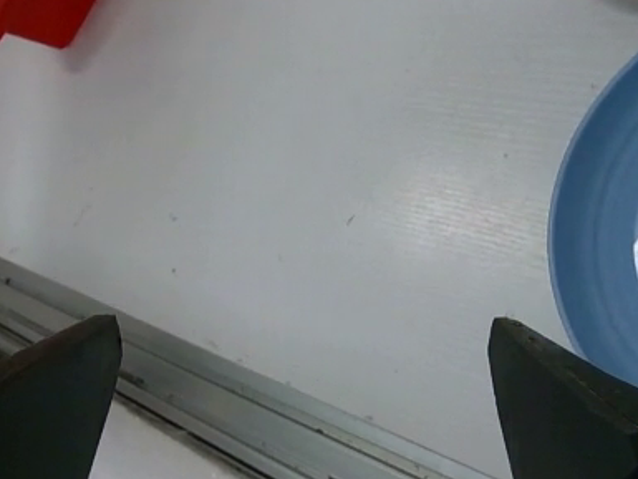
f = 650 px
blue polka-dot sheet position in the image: not visible
